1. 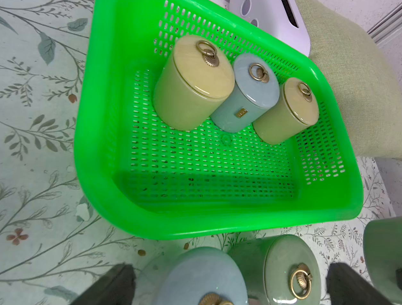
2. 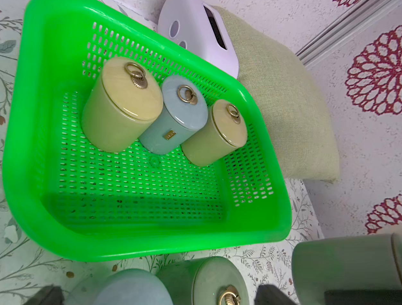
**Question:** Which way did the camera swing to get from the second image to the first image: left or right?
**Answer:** left

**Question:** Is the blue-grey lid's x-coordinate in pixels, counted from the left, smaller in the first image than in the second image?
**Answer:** no

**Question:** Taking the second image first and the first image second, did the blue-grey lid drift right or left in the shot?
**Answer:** right

